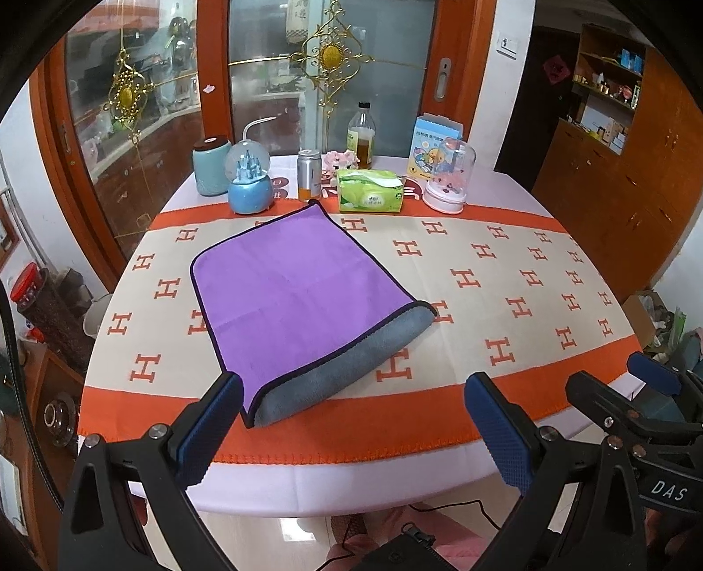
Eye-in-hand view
When the point at x=387, y=470 and the point at x=307, y=125 are compared by camera distance, the farther is the point at x=307, y=125.
From the look of it, the point at x=212, y=494 is 0.204 m from the camera.
The camera depth at the point at x=377, y=133 is 0.825 m.
The distance between the lens and the point at x=375, y=313 is 0.387 m.
When the point at x=298, y=262 and the point at x=288, y=491 are compared by camera distance, the farther is the point at x=298, y=262.
